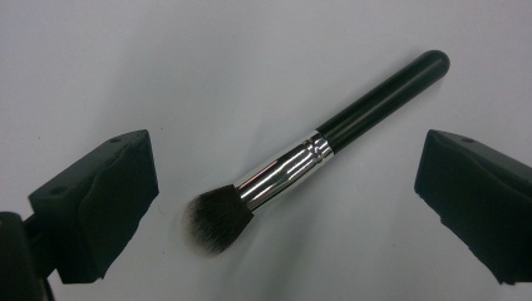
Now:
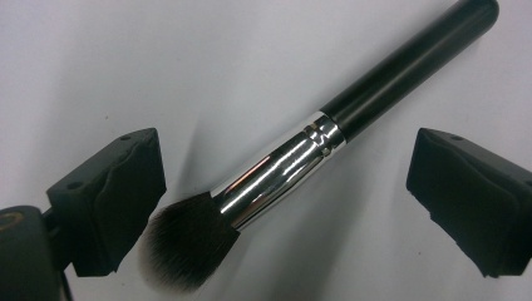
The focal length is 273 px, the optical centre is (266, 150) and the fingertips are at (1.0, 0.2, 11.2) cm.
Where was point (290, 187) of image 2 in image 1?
[291, 183]
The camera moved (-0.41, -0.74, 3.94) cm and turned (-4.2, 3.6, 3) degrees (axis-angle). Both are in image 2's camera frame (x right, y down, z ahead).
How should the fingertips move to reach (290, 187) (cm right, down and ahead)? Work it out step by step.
Match in image 1: (291, 183)
Lens distortion: small
With the camera's turn undone = (291, 183) rotated by (4.2, -3.6, -3) degrees = (275, 162)
Parallax in y = 162 − 187 = -25 px
Pixels from centre = 162 − 150 = 12 px
Depth = (focal length × move down − pixels from centre × move ahead) ÷ parallax = (273 × (-0.74) − 12 × 3.94) ÷ (-25) = (-202.02 − 47.28) ÷ (-25) = -249.3 ÷ (-25) = 10.0 cm
Right of the camera = (x − centre x) × depth ÷ focal length = (290 − 266) × 10.0 ÷ 273 = 0.9 cm
Down from the camera = (y − centre y) × depth ÷ focal length = (187 − 150) × 10.0 ÷ 273 = 1.4 cm
From the fingertips = (right, down, depth) − fingertips = (0.9, 1.4, 10.0) − (1.0, 0.2, 11.2) = (-0.1, 1.2, -1.2) cm
Between the fingers? yes
